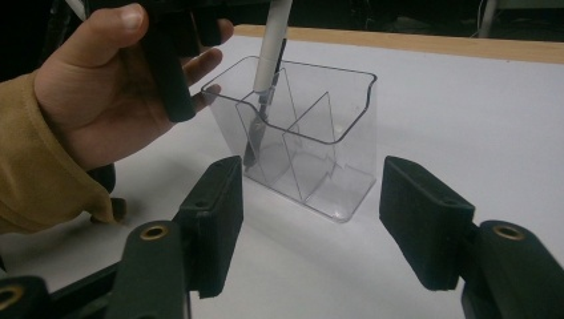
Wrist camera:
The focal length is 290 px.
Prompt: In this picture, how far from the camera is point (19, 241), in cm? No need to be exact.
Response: 30 cm

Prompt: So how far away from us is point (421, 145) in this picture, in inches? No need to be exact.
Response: 11 in

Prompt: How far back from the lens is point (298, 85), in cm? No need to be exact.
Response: 25 cm

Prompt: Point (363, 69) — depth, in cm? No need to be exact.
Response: 40 cm

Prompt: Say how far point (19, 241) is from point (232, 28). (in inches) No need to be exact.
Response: 12 in

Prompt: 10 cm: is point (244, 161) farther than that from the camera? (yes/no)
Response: Yes

